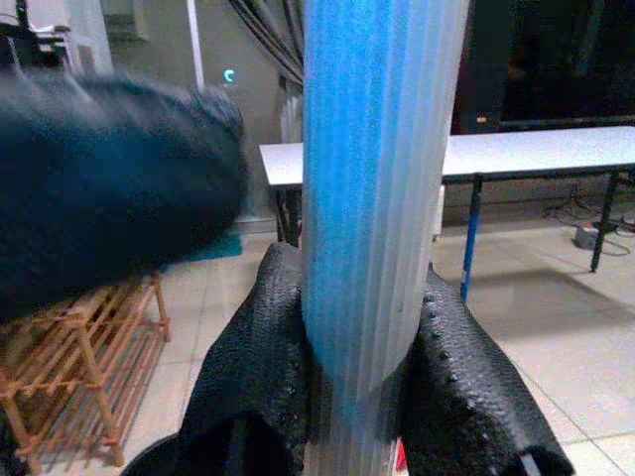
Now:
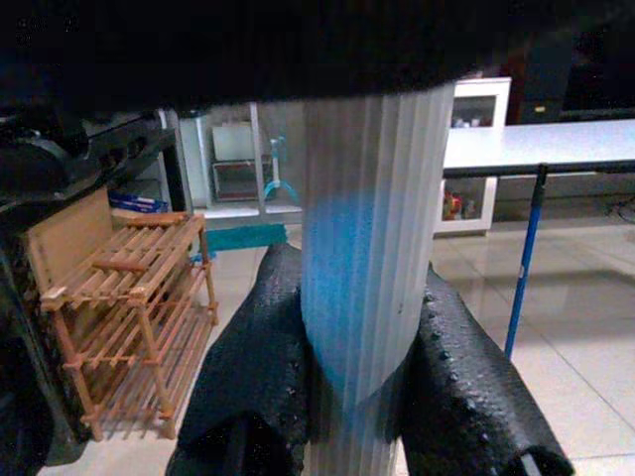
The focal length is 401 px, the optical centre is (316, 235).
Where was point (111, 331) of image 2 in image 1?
[49, 356]
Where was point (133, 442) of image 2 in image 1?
[77, 473]
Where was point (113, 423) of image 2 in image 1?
[53, 455]
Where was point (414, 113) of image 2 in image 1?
moved
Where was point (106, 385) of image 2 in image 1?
[44, 414]
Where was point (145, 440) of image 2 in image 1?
[90, 470]
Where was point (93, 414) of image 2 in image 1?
[30, 446]
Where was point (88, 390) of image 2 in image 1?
[23, 421]
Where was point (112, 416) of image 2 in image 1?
[52, 447]
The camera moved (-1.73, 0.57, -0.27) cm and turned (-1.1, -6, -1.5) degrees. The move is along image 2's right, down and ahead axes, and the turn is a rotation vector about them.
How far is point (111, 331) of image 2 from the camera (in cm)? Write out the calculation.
Same point in image 1: (49, 356)
Lens distortion: small
Without the rotation = (49, 356) rotated by (1.1, 6, 1.5) degrees = (104, 335)
Disparity in x = 104 - 111 = -7 px, too small to triangulate
Depth: about 112.6 cm
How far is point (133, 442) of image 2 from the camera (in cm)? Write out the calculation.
Same point in image 1: (77, 473)
Lens distortion: small
Without the rotation = (77, 473) rotated by (1.1, 6, 1.5) degrees = (127, 445)
Disparity in x = 127 - 133 = -6 px, too small to triangulate
Depth: about 104.3 cm
